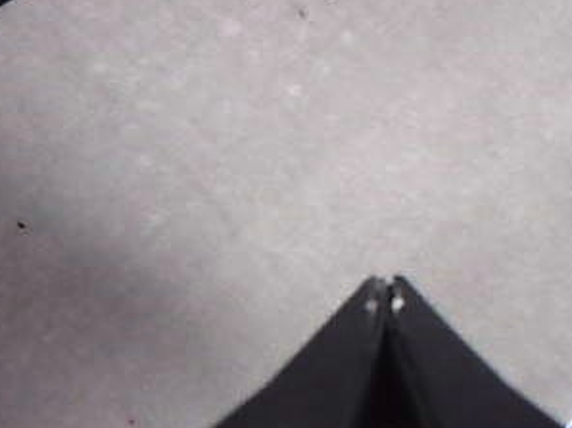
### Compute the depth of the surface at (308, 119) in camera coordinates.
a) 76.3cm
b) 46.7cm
b

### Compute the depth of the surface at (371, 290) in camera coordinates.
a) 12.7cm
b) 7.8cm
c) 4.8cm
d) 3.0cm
a

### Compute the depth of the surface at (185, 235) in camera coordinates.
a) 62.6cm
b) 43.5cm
b

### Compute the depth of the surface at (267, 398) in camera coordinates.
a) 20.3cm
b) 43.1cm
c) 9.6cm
c

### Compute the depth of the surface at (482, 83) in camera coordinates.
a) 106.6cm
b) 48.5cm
b

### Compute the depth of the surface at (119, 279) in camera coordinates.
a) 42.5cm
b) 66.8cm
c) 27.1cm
a

